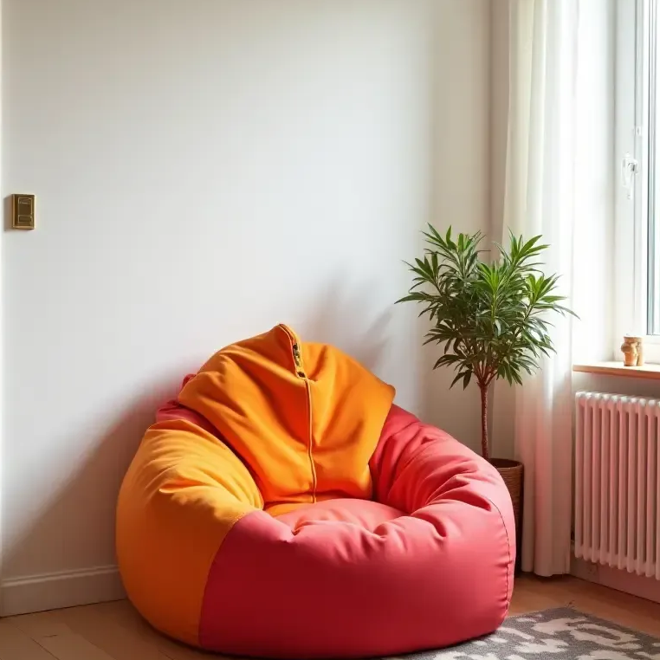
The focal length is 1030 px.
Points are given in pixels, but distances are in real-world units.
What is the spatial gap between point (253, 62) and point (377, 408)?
4.11ft

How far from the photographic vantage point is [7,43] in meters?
3.09

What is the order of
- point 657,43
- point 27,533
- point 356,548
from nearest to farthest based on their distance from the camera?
point 356,548, point 27,533, point 657,43

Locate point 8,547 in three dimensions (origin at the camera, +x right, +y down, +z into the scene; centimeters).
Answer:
(-98, 67, 313)

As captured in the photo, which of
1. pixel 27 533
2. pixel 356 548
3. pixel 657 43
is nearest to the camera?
pixel 356 548

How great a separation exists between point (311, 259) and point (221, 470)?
37.2 inches

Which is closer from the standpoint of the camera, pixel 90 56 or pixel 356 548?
pixel 356 548

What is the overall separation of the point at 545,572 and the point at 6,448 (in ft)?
6.16

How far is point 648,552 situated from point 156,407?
5.41 ft

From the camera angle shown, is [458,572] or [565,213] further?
[565,213]

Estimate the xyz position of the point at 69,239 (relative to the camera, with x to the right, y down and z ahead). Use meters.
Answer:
(-0.82, -0.28, 3.21)

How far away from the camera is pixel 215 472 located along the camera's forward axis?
9.91ft

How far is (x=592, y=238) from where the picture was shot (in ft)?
12.4

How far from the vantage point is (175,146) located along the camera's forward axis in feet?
11.1

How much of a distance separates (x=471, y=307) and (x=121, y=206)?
4.00 feet

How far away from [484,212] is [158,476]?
1816mm

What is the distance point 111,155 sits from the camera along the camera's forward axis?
129 inches

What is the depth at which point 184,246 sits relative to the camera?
3423 millimetres

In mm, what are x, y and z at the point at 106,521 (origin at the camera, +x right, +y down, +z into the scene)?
(-718, 618, 3310)

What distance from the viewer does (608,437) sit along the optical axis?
11.5 feet

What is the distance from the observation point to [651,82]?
148 inches

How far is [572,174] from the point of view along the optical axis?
3673 mm

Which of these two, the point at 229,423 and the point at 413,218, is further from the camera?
the point at 413,218
